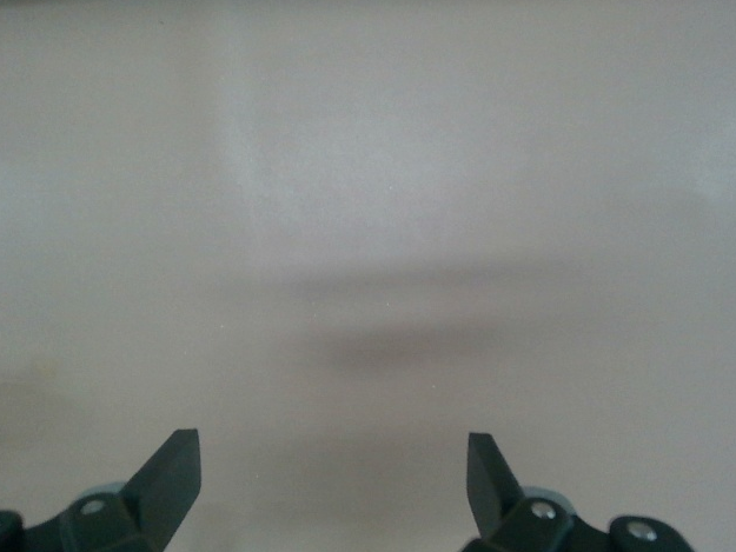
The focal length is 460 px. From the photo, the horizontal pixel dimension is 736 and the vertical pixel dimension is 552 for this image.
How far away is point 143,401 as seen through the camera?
574 mm

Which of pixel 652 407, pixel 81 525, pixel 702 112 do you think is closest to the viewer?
pixel 81 525

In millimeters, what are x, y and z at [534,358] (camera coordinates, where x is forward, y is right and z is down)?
(560, 205, 102)

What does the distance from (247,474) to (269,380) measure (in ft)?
0.431

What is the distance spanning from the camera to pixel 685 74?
51.4 cm

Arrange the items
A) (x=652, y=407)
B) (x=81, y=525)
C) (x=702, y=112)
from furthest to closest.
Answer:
(x=652, y=407) > (x=702, y=112) > (x=81, y=525)

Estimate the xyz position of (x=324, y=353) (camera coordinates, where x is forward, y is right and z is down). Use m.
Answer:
(0.563, -0.054, 0.096)

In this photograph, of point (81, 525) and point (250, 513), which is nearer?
point (81, 525)

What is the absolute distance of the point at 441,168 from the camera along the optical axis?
53.2 cm

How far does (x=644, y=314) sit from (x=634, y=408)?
4.75 inches

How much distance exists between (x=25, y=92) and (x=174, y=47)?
18.5 centimetres

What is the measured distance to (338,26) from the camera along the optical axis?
51.3 centimetres

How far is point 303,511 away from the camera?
0.591 metres

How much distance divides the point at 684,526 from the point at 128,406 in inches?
28.82

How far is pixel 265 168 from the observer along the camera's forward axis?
534 mm

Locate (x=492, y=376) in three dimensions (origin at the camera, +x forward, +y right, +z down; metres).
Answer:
(0.564, 0.155, 0.124)

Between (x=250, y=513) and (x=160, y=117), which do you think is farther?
(x=250, y=513)

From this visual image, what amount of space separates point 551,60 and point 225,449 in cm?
61.3

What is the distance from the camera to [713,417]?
566 mm

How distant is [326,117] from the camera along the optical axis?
1.726ft

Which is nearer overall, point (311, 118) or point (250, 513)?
point (311, 118)

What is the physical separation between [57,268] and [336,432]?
0.399 meters

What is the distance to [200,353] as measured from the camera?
56.5 cm
